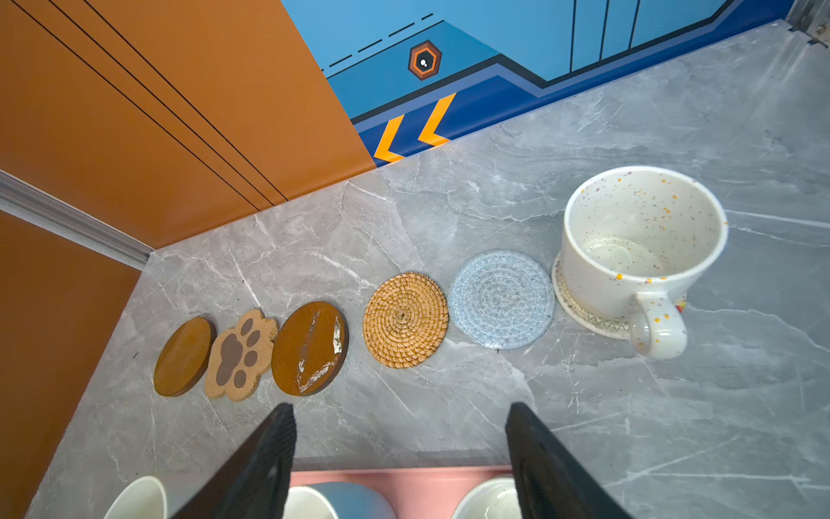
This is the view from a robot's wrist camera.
**Question:** Based on this wrist cam shot, is the blue-grey round at 500,299 left of where the TCP is now?
**Answer:** no

**Question:** Q: lateral offset of the speckled cup from the end effector's fingertips. Reply in plain English.
**Answer:** Approximately 222 mm right.

**Question:** How far does the rattan round at 405,319 sit to either side of the jaws? Reply in plain English.
**Answer:** Something like 4 mm right.

**Question:** What's the forward offset of the cream round at 579,315 from the fingertips along the tool axis? Reply in plain English.
**Answer:** Something like 155 mm.

**Question:** How far forward until the jaws are level with the speckled cup? Reply in plain English.
**Answer:** The speckled cup: 176 mm.

**Question:** From the jaws, how far left or right is the cream round at 579,315? Reply in plain English.
**Answer:** From here, 166 mm right.

